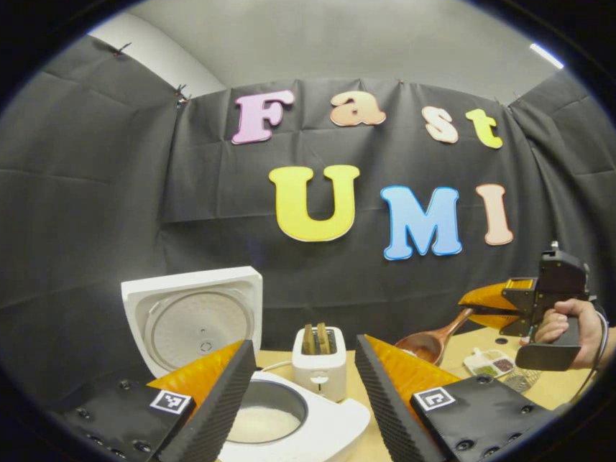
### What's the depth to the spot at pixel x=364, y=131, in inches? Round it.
About 36 inches from the camera.

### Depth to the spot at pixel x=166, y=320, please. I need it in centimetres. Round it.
Around 29 centimetres.

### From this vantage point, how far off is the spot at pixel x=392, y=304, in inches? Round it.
I'd say 33 inches.

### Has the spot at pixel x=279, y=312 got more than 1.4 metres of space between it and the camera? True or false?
false

